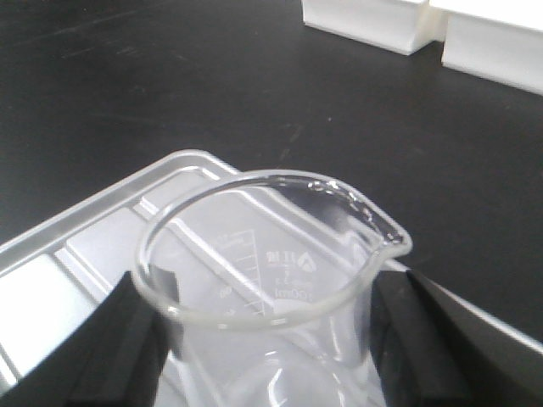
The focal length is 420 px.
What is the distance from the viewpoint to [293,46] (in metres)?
0.437

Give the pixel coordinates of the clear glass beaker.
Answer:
[271,255]

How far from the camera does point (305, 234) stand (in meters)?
0.219

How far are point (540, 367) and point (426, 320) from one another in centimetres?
2.4

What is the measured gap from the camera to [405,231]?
22.3cm

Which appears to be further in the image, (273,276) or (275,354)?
(273,276)

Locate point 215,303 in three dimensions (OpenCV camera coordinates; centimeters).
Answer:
(-2.5, 5.1, 18.8)

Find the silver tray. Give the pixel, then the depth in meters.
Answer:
[92,246], 0.210 meters

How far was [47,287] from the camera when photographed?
19.0 cm

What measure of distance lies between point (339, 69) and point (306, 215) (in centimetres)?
21.2

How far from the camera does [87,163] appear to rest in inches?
10.91

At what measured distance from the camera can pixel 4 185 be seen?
259 mm

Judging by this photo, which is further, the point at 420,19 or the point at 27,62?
the point at 27,62

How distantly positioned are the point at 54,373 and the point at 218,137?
243mm

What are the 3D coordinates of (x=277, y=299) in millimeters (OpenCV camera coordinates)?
(2, 42, 159)

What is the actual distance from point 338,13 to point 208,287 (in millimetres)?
309

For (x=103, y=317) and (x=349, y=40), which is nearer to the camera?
(x=103, y=317)

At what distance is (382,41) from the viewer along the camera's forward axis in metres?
0.382

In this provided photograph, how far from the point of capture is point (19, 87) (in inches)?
14.18
